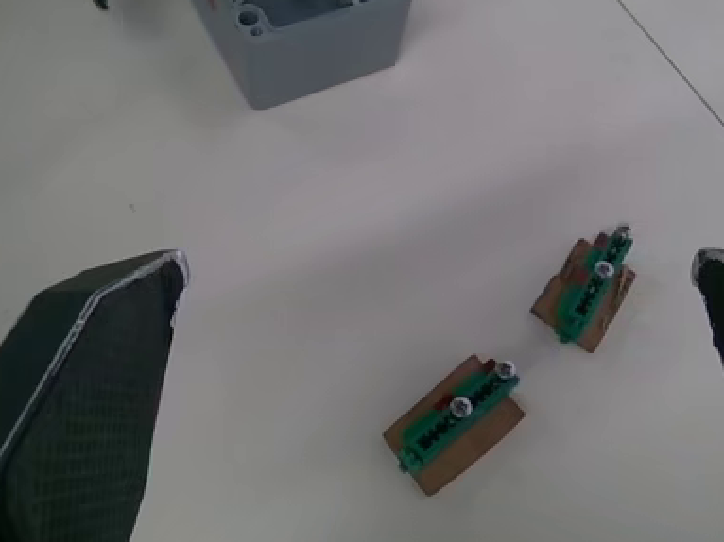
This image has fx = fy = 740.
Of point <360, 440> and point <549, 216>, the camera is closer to point <360, 440>.
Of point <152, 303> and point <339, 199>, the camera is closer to point <152, 303>.
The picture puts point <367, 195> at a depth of 295 mm.
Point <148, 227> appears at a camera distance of 282 mm.
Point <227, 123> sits 304 mm from the camera.
